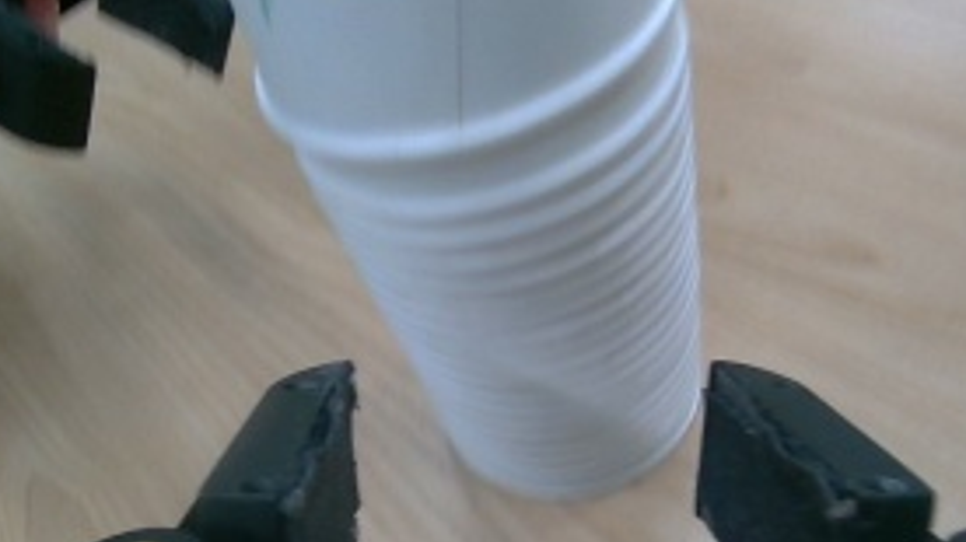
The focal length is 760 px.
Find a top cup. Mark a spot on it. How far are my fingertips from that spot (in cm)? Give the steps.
Where the fingertips would meet: pixel (527, 425), depth ≈ 11.2 cm
Top cup: pixel (428, 50), depth ≈ 10.0 cm
Ahead = object depth - fingertip depth = 10.0 - 11.2 = -1.2 cm
Right of the fingertips ≈ -1.4 cm
Down from the fingertips ≈ -5.0 cm
Total distance = √(ahead² + right² + down²) = √((-1.2)² + (-1.4)² + (-5.0)²) = 5.3 cm
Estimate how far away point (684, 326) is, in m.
0.17
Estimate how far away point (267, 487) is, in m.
0.07
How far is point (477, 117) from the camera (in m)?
0.11
